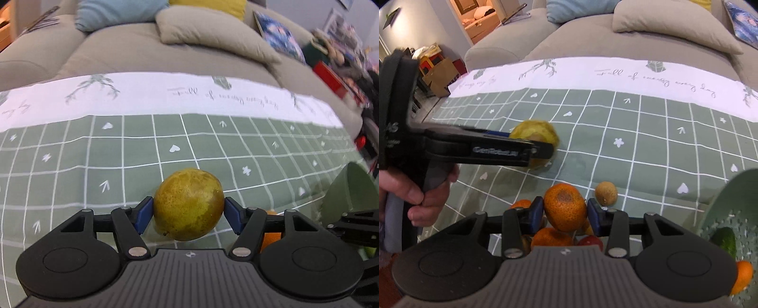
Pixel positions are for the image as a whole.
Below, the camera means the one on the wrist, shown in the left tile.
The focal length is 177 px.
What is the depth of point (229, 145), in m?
0.271
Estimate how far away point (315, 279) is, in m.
0.036
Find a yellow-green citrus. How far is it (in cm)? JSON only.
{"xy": [188, 204], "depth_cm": 12.6}
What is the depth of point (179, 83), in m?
0.353
